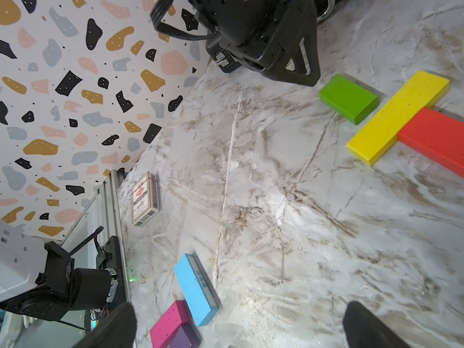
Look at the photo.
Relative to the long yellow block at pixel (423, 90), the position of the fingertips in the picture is lower.
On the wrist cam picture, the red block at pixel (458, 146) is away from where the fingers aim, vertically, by 42 mm up.
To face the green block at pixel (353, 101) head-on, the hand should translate 119 mm right and 64 mm up.
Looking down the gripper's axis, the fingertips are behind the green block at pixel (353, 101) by 185 mm.
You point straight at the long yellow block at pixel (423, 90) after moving 164 mm right and 77 mm up.
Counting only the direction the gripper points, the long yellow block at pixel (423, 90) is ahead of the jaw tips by 151 mm.
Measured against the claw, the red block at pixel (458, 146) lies right.
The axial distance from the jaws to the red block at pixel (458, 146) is 103 mm.
